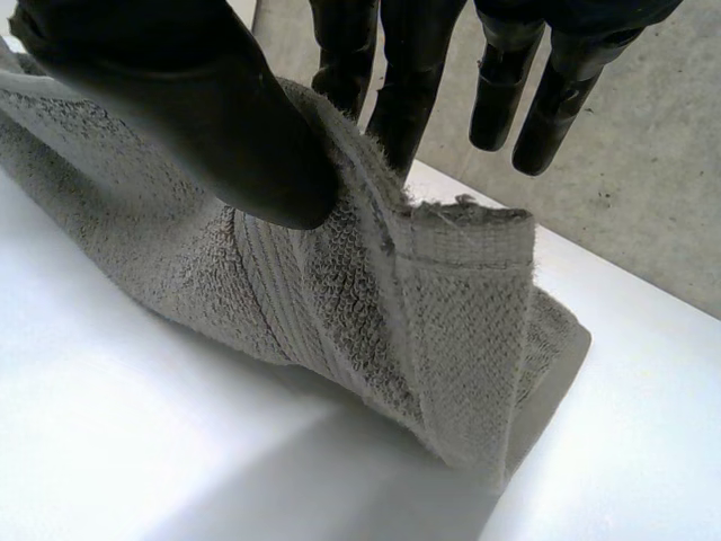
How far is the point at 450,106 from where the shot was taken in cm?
71.3

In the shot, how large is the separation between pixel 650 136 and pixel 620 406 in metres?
0.375

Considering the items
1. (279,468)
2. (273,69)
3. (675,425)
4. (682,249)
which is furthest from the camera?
(273,69)

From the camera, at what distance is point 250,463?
236mm

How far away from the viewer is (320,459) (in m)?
0.247

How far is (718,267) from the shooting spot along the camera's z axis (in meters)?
0.537

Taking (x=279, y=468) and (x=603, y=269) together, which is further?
(x=603, y=269)

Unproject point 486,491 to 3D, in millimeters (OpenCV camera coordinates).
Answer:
(76, 132, 259)

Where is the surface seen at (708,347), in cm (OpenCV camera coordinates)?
(37.7, 8.7, 47.1)

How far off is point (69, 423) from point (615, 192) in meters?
0.640

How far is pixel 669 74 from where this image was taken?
0.530 meters

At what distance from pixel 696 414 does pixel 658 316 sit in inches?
6.41

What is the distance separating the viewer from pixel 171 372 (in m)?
0.266

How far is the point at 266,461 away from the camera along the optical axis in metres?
0.239

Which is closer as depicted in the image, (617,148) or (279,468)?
(279,468)

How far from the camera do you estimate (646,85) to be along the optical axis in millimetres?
546

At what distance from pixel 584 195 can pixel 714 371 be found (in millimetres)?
274

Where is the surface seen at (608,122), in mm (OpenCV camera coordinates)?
(332, -190, 579)

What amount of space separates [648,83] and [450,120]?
0.895ft

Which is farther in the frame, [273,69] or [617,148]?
[273,69]

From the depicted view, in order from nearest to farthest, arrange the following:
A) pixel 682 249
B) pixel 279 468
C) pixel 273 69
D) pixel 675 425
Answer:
pixel 279 468
pixel 675 425
pixel 682 249
pixel 273 69

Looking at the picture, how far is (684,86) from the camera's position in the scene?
52.3cm

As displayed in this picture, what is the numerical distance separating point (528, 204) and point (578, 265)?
136 mm
